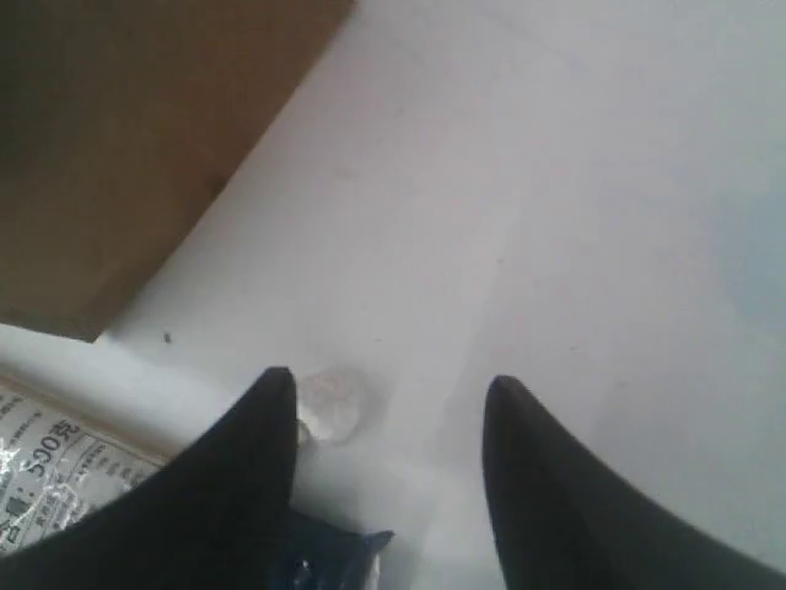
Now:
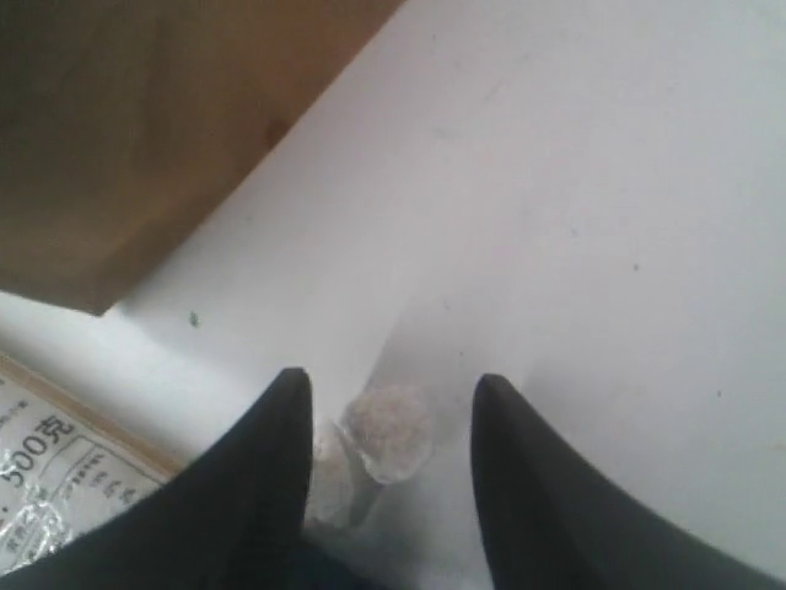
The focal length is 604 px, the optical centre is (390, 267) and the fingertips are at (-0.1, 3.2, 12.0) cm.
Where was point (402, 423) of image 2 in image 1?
[335, 397]
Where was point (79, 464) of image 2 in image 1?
[86, 453]
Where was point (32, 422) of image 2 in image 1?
[46, 426]
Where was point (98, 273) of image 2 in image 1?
[88, 307]
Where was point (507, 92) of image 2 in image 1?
[397, 140]
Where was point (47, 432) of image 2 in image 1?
[59, 432]
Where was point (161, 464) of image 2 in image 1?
[151, 449]
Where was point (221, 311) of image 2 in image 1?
[191, 331]
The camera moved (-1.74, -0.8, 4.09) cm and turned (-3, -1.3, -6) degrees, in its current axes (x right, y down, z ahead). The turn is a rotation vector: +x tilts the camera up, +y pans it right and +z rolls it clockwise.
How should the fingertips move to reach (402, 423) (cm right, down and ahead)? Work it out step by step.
Match in image 1: (335, 397)
Lens distortion: small
Corrected for the turn = (335, 397) rotated by (3, 1.3, 6) degrees = (338, 358)
Parallax in y = 358 - 423 = -65 px
Pixels from centre = 358 - 267 = 91 px
Depth = (focal length * move down - pixels from centre * move ahead) / parallax = (604 * (-0.8) - 91 * 4.09) / (-65) = (-483.2 - 372.19) / (-65) = -855.39 / (-65) = 13.2 cm
Right of the camera = (x - centre x) * depth / focal length = (402 - 390) * 13.2 / 604 = 0.3 cm
Down from the camera = (y - centre y) * depth / focal length = (423 - 267) * 13.2 / 604 = 3.4 cm
Offset = (right, down, depth) - fingertips = (0.3, 3.4, 13.2) - (-0.1, 3.2, 12.0) = (0.4, 0.2, 1.2) cm
Between the fingers? maybe
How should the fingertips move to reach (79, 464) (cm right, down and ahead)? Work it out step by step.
Match in image 1: (86, 453)
Lens distortion: small
Corrected for the turn = (86, 453) rotated by (3, 1.3, 6) degrees = (91, 386)
Parallax in y = 386 - 464 = -78 px
Pixels from centre = 386 - 267 = 119 px
Depth = (focal length * move down - pixels from centre * move ahead) / parallax = (604 * (-0.8) - 119 * 4.09) / (-78) = (-483.2 - 486.71) / (-78) = -969.91 / (-78) = 12.4 cm
Right of the camera = (x - centre x) * depth / focal length = (79 - 390) * 12.4 / 604 = -6.4 cm
Down from the camera = (y - centre y) * depth / focal length = (464 - 267) * 12.4 / 604 = 4.0 cm
Offset = (right, down, depth) - fingertips = (-6.4, 4.0, 12.4) - (-0.1, 3.2, 12.0) = (-6.3, 0.8, 0.4) cm
Between the fingers? no
